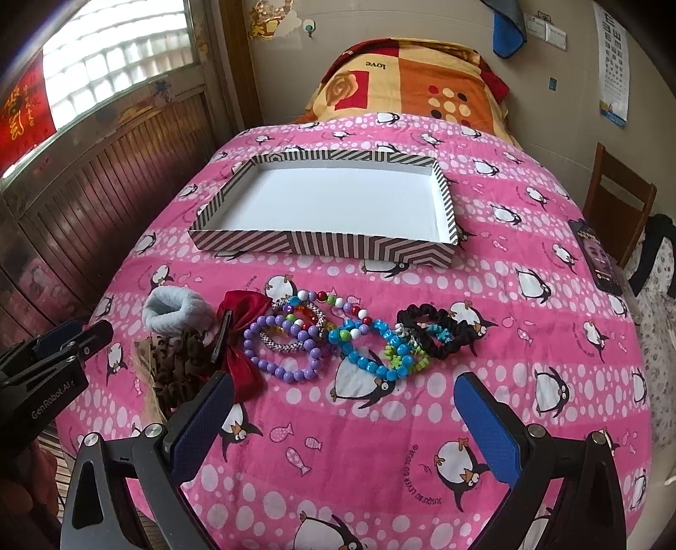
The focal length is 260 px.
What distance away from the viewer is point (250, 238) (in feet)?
0.937

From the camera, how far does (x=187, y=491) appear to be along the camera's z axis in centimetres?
15.1

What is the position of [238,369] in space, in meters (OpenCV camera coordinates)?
(-0.089, 0.060, 0.210)

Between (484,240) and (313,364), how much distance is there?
0.879 ft

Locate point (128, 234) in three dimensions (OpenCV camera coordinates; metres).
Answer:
(-0.484, -0.151, 0.437)

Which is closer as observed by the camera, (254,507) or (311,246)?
(254,507)

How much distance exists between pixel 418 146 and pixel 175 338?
0.524 m

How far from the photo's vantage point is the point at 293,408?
0.200m

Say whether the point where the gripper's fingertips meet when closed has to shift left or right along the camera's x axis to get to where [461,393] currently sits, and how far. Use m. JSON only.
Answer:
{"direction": "right", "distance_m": 0.052}

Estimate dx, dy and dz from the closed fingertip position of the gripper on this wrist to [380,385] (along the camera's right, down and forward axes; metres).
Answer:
(0.032, 0.034, 0.078)

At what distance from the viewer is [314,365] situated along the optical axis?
212 millimetres

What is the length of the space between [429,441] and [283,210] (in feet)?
1.114

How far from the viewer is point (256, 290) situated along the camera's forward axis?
27.5cm

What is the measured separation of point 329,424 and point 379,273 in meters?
0.163

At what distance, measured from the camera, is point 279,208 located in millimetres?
361

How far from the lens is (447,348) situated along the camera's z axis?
0.200 meters

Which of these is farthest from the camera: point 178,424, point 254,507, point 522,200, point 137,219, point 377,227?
point 137,219

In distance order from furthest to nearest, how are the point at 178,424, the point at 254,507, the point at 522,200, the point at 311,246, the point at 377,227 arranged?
the point at 522,200, the point at 377,227, the point at 311,246, the point at 254,507, the point at 178,424

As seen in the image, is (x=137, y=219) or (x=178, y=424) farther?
(x=137, y=219)

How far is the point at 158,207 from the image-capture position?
1.702ft

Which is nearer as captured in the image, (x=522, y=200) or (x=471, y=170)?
(x=522, y=200)

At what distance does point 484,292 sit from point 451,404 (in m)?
0.133

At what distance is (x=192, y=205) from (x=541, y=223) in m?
0.607

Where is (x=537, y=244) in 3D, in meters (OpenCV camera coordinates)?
(0.291, -0.082, 0.298)

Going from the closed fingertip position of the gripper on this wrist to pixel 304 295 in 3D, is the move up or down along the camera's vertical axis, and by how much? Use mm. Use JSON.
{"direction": "up", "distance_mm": 41}

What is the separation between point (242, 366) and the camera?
0.695ft

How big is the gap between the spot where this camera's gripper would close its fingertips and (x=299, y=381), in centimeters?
9.8
